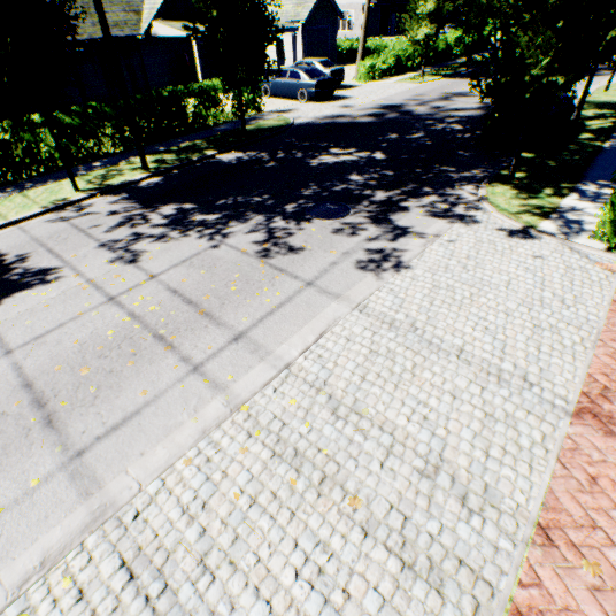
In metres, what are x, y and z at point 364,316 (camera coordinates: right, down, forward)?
(0.94, 0.14, 6.25)

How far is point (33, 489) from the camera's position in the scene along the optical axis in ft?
13.4

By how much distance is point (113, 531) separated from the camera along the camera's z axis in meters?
3.75

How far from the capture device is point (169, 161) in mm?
12878

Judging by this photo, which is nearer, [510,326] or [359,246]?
[510,326]

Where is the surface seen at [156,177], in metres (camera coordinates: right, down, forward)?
(-5.09, -4.39, 11.98)

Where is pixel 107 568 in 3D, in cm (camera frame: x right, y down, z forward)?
(-193, 249, 350)

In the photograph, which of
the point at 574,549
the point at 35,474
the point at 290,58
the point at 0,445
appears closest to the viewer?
the point at 574,549

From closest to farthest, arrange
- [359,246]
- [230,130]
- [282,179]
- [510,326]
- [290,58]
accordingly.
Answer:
[510,326], [359,246], [282,179], [230,130], [290,58]

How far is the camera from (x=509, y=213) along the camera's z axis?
29.4 feet

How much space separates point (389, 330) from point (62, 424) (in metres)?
4.82

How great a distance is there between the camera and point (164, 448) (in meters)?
4.45

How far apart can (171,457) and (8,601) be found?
5.82 feet

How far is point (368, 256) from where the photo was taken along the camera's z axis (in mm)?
7745

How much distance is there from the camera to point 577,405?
493 centimetres

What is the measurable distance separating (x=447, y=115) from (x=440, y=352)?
51.2 ft

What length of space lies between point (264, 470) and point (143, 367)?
255cm

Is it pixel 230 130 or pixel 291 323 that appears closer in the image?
pixel 291 323

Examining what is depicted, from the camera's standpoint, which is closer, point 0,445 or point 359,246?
point 0,445

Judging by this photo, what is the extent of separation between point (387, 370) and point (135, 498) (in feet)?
11.5

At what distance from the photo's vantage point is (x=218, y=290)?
6.96 metres

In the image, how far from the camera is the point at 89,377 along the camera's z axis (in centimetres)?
534

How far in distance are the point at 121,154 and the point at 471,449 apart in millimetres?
15131
